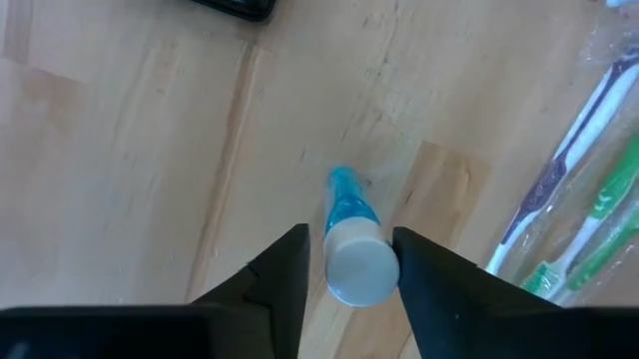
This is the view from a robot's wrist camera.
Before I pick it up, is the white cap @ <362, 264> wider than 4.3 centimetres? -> No
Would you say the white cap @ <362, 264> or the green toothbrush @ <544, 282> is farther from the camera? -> green toothbrush
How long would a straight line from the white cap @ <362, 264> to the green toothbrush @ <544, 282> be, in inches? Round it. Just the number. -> 7
